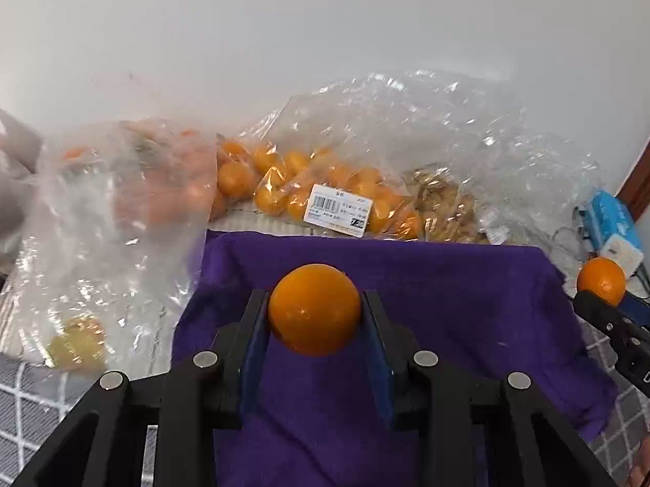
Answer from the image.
The breadth of the large orange near (x=314, y=303) is about 31 mm.
From the purple towel near (x=314, y=461) to the large orange near (x=314, y=303) it is 134 mm.
